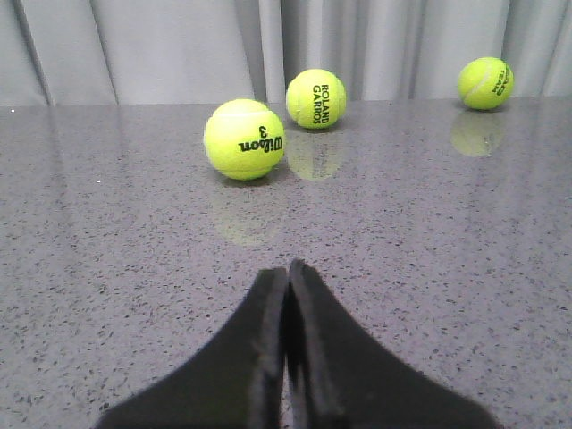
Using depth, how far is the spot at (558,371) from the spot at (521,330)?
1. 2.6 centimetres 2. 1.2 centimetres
1
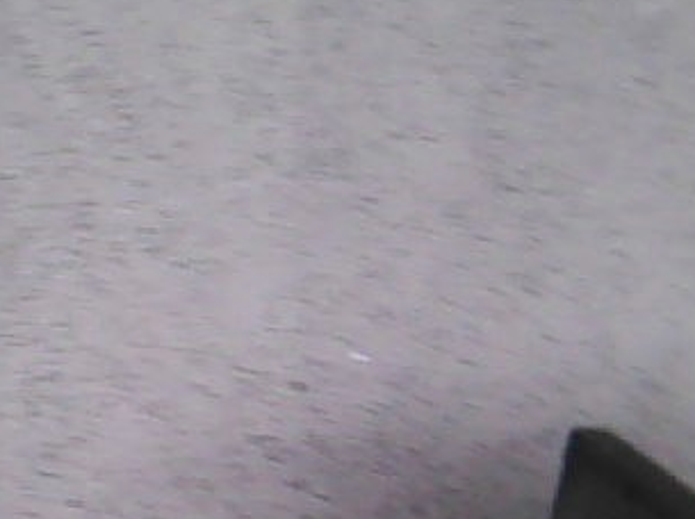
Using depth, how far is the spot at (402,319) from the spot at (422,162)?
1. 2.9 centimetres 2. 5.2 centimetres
2
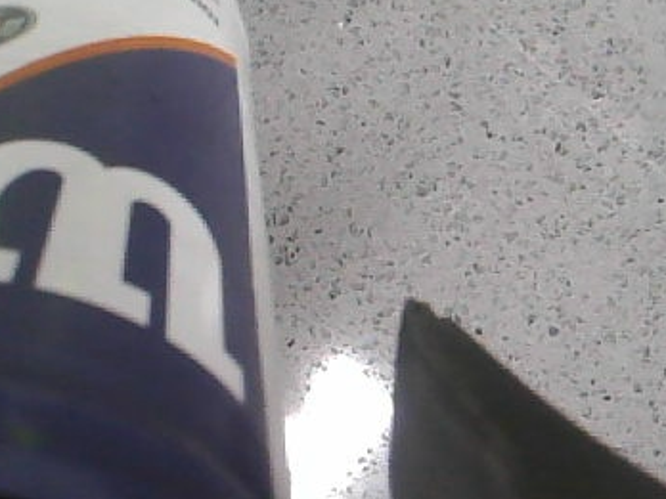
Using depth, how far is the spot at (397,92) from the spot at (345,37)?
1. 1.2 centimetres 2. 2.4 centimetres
2
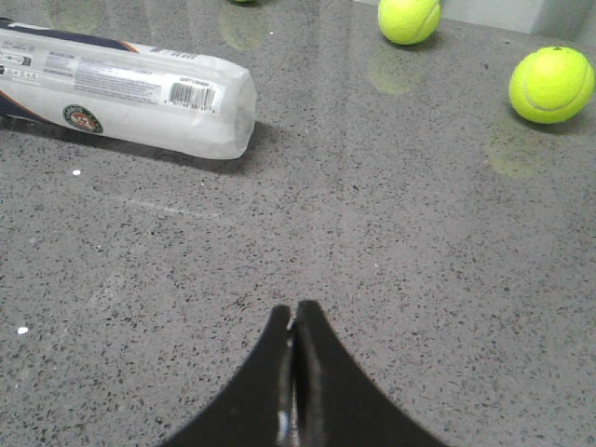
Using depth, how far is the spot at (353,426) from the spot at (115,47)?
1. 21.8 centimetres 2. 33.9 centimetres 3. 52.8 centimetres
2
